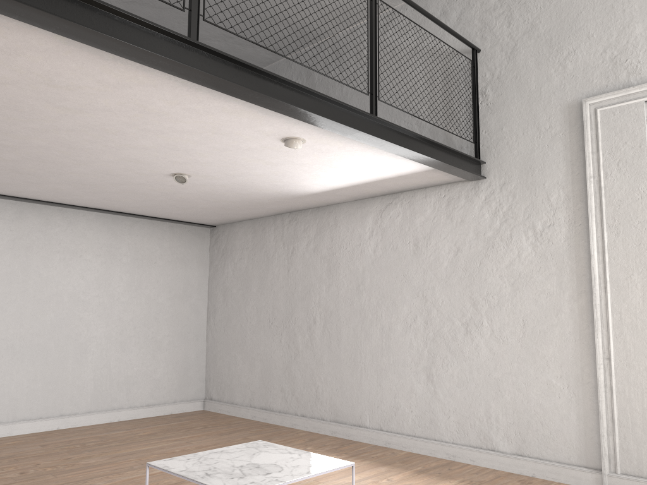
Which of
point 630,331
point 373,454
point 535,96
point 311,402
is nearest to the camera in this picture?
point 630,331

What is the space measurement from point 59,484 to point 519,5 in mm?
5347

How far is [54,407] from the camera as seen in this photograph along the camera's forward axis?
6109 mm

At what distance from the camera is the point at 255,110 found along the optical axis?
3363 mm

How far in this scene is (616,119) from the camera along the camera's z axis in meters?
4.23

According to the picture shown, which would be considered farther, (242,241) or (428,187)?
(242,241)

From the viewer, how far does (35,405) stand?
597cm

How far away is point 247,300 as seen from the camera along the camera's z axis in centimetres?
705

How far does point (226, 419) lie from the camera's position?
6.78m

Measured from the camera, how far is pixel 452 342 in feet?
16.4

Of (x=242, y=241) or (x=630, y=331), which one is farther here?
(x=242, y=241)

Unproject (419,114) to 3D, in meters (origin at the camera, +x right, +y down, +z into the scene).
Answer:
(0.94, -1.30, 5.49)

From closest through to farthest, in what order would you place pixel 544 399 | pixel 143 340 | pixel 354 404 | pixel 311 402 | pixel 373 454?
pixel 544 399
pixel 373 454
pixel 354 404
pixel 311 402
pixel 143 340

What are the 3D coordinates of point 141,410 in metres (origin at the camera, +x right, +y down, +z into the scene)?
(-2.21, 1.99, 6.80)

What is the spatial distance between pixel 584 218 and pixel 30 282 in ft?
18.0

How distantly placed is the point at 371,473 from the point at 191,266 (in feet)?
13.3

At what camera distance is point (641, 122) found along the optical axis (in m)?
4.11

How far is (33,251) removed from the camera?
20.0 ft

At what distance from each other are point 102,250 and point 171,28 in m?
2.68

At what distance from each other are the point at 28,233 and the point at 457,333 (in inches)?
181

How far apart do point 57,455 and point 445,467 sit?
338 centimetres

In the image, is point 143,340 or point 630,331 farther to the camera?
point 143,340

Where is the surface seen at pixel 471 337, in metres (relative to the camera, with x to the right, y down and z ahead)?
(1.29, 0.79, 4.88)
